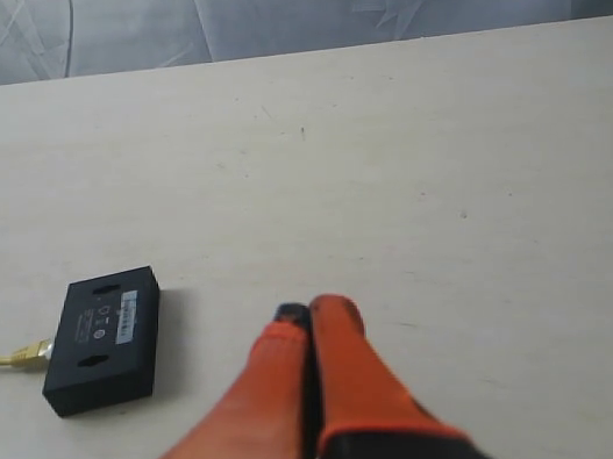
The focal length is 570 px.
<question>In terms of depth, which comes first from the camera: the spot at pixel x=22, y=210 or the spot at pixel x=515, y=301?</question>
<answer>The spot at pixel x=515, y=301 is closer to the camera.</answer>
<question>More than 38 centimeters between the camera and the spot at pixel x=265, y=101? (Y/N)</question>
<answer>Y.</answer>
<question>distance from camera to the spot at pixel x=109, y=114?</question>
<answer>Roughly 61.9 centimeters from the viewpoint.</answer>
